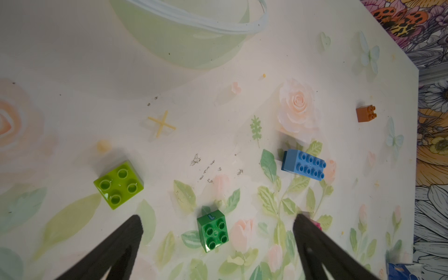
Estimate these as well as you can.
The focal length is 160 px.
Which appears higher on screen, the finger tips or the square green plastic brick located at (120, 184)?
The square green plastic brick located at (120, 184).
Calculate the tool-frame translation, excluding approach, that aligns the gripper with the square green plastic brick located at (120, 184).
97 millimeters left, then 21 millimeters down.
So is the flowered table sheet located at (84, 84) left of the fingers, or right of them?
Left.
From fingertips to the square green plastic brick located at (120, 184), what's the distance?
113 millimeters.
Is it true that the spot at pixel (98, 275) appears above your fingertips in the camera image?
No.
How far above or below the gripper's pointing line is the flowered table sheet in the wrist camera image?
59 millimeters up.
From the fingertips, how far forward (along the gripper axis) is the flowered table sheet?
104 millimeters.
